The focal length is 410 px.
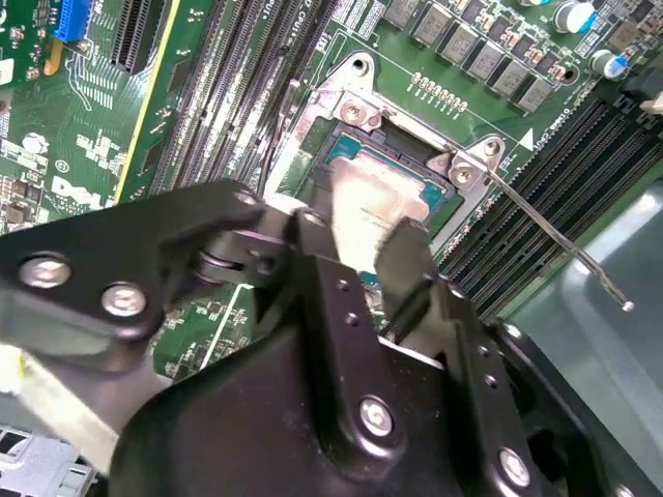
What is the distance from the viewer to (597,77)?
0.135m

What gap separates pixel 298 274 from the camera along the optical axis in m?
0.093

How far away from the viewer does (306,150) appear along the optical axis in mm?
151

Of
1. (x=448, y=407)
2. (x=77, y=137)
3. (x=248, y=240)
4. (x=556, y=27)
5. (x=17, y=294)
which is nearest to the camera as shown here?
(x=17, y=294)

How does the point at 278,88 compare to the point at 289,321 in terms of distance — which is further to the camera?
the point at 278,88

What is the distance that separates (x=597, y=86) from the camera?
13.6 cm

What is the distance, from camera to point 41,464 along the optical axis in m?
0.222

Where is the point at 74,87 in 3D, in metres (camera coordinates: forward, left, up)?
(0.142, 0.089, 0.056)

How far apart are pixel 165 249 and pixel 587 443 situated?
0.313 ft

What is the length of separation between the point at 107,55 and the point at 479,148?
5.20 inches

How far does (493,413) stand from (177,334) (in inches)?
6.76

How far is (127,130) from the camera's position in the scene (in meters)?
0.150

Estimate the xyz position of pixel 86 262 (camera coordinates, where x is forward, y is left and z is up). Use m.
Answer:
(0.066, 0.040, -0.003)

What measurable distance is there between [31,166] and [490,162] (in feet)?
0.577

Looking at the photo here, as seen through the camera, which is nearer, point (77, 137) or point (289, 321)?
point (289, 321)

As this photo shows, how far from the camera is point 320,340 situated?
0.239ft

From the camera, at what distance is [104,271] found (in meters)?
0.067

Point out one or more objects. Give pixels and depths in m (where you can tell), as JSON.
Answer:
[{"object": "thin socket lever", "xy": [549, 233]}, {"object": "cpu", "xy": [368, 198], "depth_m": 0.153}]
